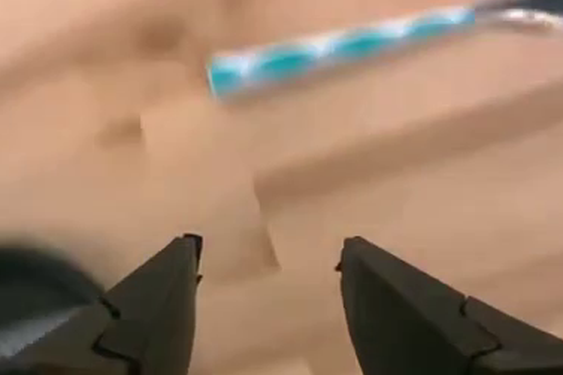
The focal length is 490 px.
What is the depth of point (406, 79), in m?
0.224
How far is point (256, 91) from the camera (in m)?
0.233
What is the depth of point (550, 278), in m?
0.216
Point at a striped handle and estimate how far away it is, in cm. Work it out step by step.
Pixel: (241, 70)
Opposite edges: (209, 79), (473, 13)
Size in the image = sqrt((473 - 209)^2 + (79 - 13)^2) = 272 px
Physical size ≈ 12.5 cm
Distance = focal length * physical size / size in the image = 490 * 12.5 / 272 = 22.5 cm
